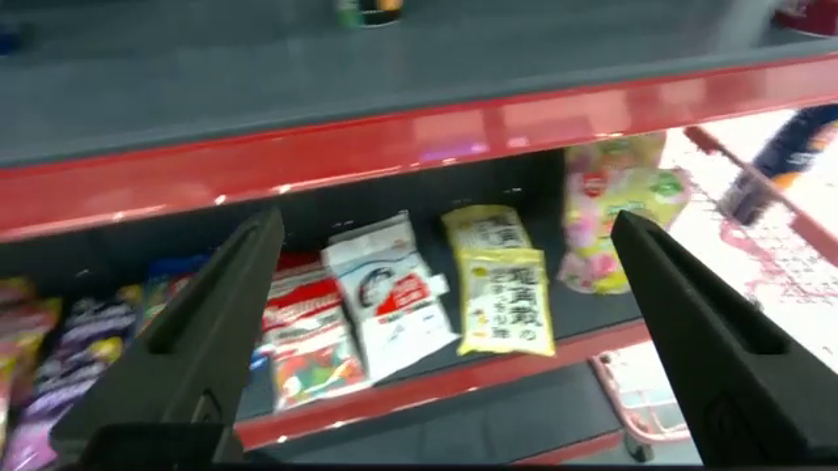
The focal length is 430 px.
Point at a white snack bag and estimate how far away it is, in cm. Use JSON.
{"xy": [386, 295], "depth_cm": 62.2}
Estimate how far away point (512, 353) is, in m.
0.607
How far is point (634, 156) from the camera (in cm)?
69.4
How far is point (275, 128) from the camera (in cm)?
27.1
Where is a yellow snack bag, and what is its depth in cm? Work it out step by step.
Pixel: (504, 295)
Opposite edges: (462, 302), (547, 302)
Size in the image = 547 - 462 = 85 px
True size: about 12.7 cm
Distance from the camera = focal length * true size / size in the image = 430 * 12.7 / 85 = 64.2 cm
